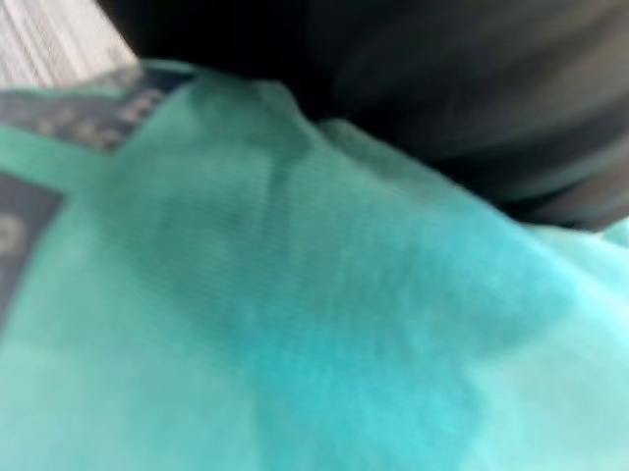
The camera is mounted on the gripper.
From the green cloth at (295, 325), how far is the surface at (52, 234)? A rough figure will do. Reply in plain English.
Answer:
As the crow flies, the green cloth at (295, 325) to the surface at (52, 234) is 3 in.
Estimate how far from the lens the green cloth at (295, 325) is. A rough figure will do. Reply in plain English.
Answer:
The green cloth at (295, 325) has a depth from the camera of 2 in.
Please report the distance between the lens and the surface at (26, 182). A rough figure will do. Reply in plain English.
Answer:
The depth of the surface at (26, 182) is 4 in.
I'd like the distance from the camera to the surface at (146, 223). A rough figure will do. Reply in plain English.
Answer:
The surface at (146, 223) sits 3 in from the camera.
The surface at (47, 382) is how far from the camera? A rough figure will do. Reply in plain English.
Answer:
The surface at (47, 382) appears at a camera distance of 3 in.
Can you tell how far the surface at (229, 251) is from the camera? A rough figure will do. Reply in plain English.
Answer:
The distance between the camera and the surface at (229, 251) comes out to 3 in.
